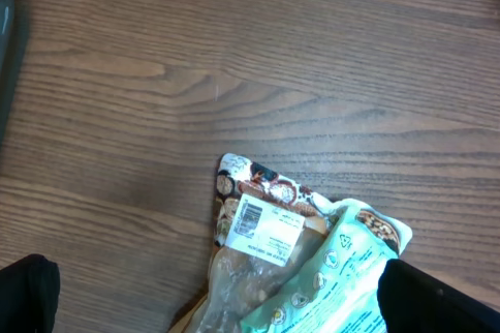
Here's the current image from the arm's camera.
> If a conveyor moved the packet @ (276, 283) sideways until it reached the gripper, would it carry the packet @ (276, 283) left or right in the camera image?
Left
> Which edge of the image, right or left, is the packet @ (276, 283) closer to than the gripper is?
Right
